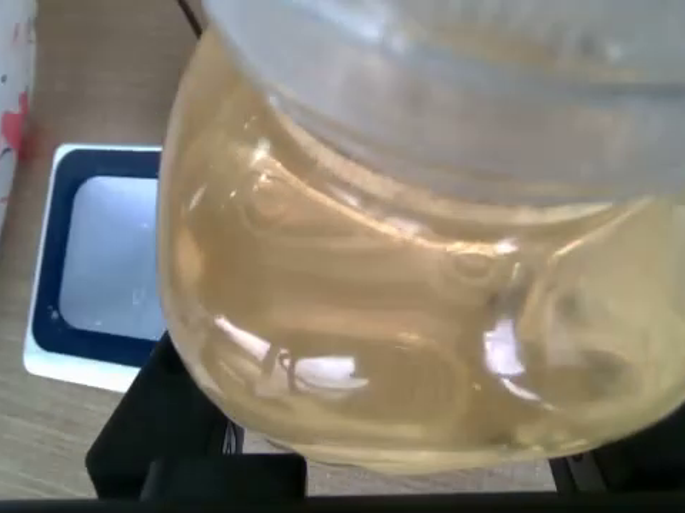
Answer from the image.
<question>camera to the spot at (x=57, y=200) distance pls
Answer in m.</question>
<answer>0.205</answer>
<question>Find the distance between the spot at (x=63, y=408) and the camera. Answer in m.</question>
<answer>0.248</answer>
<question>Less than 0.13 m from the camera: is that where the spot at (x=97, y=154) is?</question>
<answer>nope</answer>
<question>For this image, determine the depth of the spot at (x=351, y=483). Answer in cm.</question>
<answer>21.1</answer>
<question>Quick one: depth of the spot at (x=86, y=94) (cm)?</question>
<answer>30.4</answer>
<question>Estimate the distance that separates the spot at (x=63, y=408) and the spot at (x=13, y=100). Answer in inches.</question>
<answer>7.3</answer>
